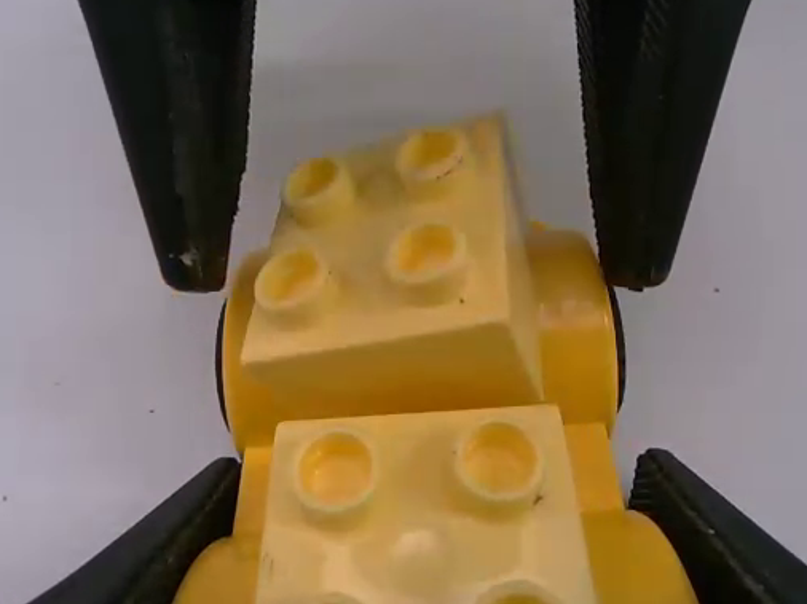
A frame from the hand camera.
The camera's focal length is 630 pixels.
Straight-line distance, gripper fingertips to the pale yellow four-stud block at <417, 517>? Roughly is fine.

0.04 metres.

